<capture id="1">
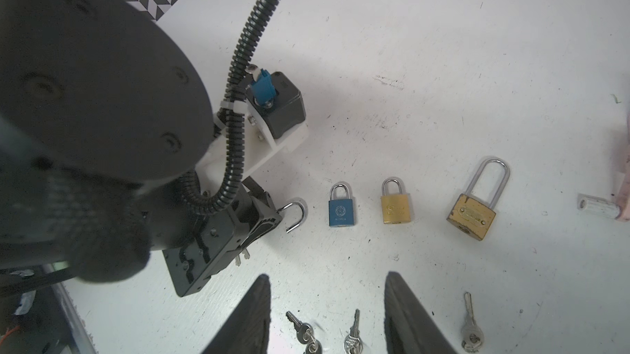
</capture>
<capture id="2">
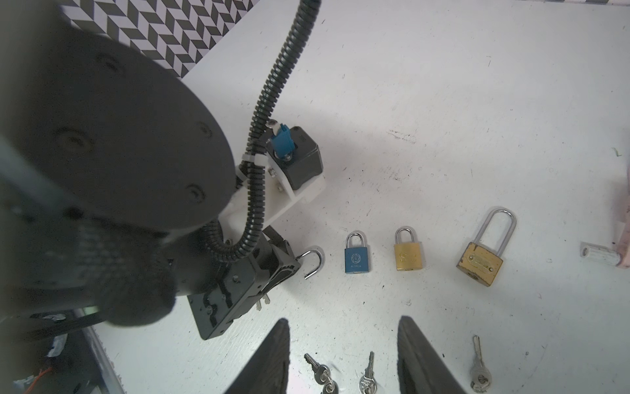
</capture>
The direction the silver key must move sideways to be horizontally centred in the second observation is left.
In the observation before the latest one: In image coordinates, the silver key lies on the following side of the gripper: right.
